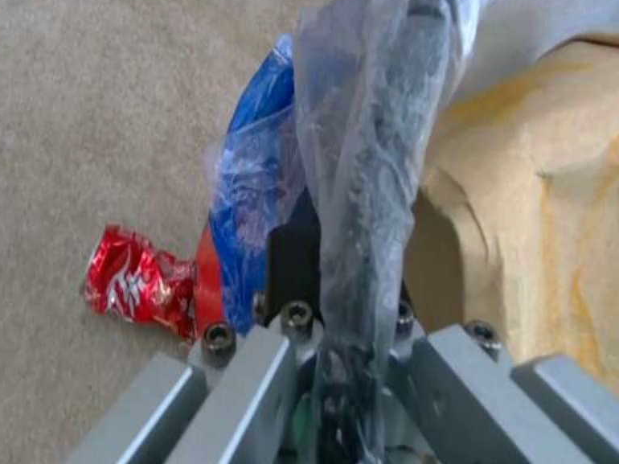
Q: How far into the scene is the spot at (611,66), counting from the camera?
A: 108 millimeters
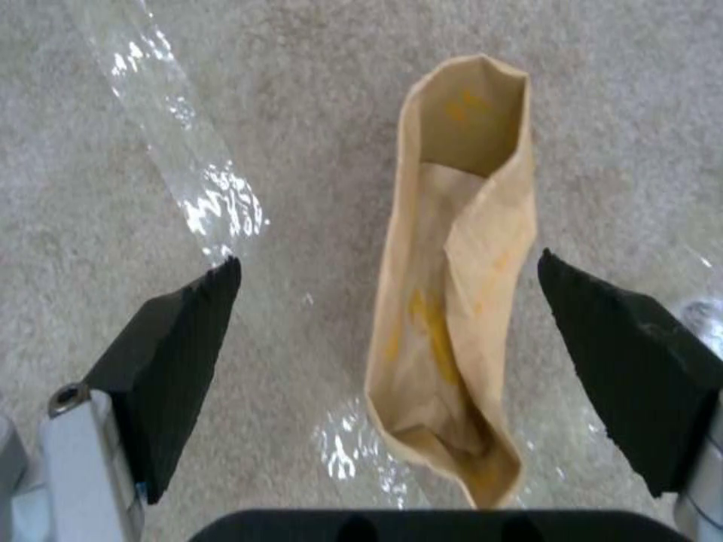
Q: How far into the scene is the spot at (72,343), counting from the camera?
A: 210 millimeters
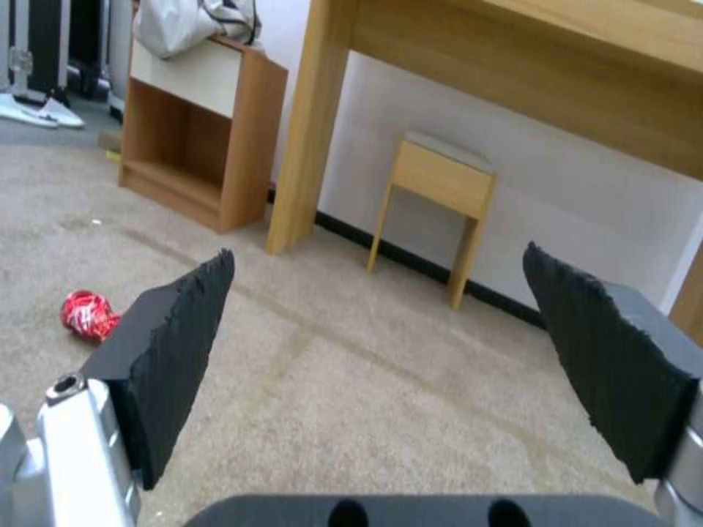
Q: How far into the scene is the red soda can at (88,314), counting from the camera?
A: 588 millimeters
